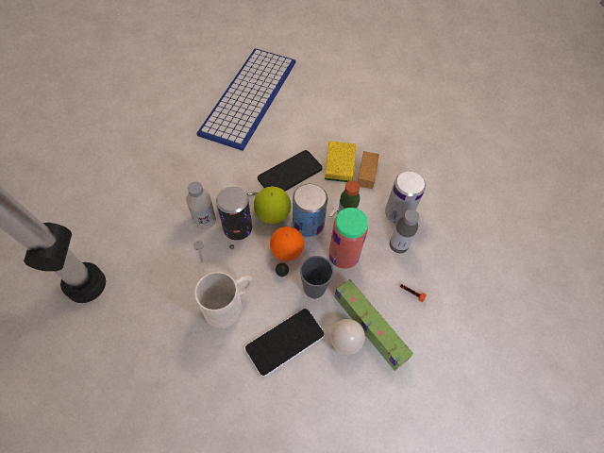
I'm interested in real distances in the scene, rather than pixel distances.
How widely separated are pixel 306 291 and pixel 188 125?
56.6 centimetres

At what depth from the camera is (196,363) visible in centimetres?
86.5

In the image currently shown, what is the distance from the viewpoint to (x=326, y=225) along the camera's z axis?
3.378 feet

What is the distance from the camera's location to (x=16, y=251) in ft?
3.204

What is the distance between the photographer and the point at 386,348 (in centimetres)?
84.3

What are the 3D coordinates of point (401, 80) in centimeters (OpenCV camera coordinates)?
(28.5, -41.7, 127.9)

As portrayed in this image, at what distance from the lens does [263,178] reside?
3.549 feet

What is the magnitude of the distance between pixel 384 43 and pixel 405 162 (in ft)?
1.499

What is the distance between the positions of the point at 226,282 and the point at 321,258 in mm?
193

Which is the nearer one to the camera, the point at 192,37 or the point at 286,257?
the point at 286,257

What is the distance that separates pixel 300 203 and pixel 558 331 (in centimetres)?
58.9

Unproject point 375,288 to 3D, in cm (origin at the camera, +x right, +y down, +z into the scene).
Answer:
(15.6, 13.2, 95.3)

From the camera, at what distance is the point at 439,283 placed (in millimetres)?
963

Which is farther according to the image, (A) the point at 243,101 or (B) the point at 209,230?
(A) the point at 243,101

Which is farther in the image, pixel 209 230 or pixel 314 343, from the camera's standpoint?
pixel 209 230

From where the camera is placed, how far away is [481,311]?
0.933 meters

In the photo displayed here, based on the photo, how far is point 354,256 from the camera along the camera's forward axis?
923mm
